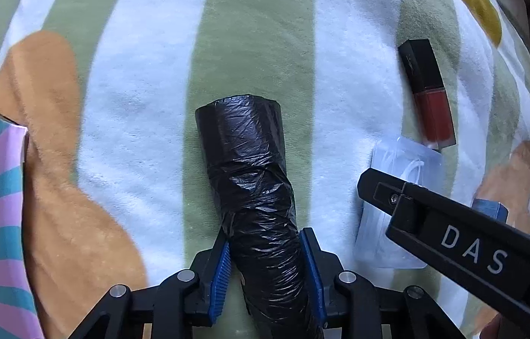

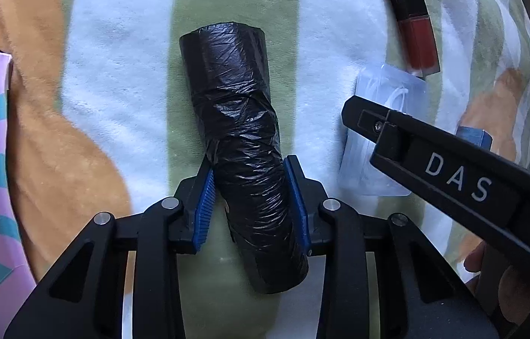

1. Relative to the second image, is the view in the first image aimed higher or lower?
Higher.
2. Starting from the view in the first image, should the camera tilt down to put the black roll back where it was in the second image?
Yes.
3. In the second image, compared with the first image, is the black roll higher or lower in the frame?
Higher.
